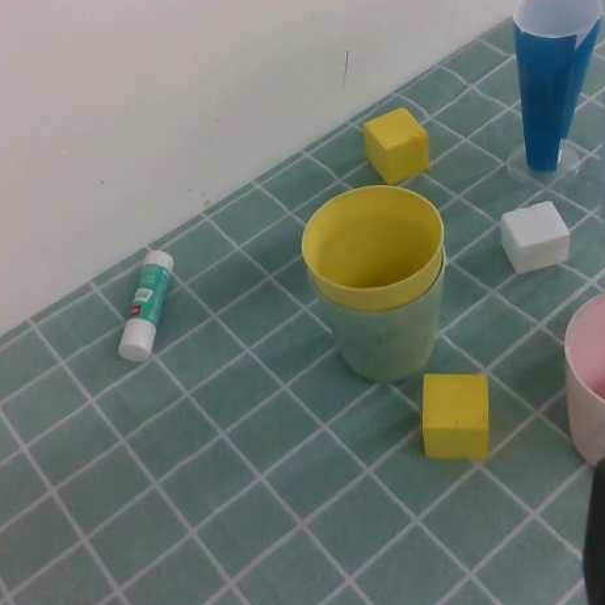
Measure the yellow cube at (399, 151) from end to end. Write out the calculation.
Actual span: about 5.0 cm
Endpoints: (384, 114), (410, 176)
Span in pixels = sqrt((410 - 384)^2 + (176 - 114)^2) = 67 px
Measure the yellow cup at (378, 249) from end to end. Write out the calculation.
Actual span: about 7.7 cm
Endpoints: (302, 249), (441, 249)
Span in pixels = 441 - 302 = 139 px
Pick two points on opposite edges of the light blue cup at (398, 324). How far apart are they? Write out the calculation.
Actual span: about 6.2 cm
Endpoints: (333, 333), (438, 320)
Span in pixels = sqrt((438 - 333)^2 + (333 - 320)^2) = 106 px
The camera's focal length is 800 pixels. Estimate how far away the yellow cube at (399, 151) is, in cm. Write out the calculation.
Depth = focal length * actual span / span in pixels = 800 * 5.0 / 67 = 59.7 cm
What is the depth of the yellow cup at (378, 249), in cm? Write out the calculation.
Depth = focal length * actual span / span in pixels = 800 * 7.7 / 139 = 44.3 cm
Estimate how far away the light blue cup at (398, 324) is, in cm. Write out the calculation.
Depth = focal length * actual span / span in pixels = 800 * 6.2 / 106 = 46.8 cm
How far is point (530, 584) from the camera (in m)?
0.41
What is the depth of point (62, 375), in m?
0.54
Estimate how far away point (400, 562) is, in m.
0.43
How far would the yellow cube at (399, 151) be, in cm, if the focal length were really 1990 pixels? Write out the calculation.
Depth = focal length * actual span / span in pixels = 1990 * 5.0 / 67 = 148.5 cm
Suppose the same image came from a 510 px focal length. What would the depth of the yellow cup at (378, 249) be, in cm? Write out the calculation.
Depth = focal length * actual span / span in pixels = 510 * 7.7 / 139 = 28.3 cm
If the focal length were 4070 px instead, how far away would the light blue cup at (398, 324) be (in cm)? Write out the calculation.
Depth = focal length * actual span / span in pixels = 4070 * 6.2 / 106 = 238.1 cm
